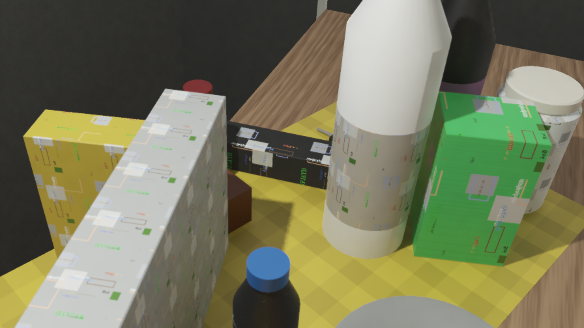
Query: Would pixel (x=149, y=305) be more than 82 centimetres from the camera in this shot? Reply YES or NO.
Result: NO
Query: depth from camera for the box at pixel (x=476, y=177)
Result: 53.0 centimetres or so.
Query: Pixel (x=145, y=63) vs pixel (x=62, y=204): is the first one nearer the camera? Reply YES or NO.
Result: NO
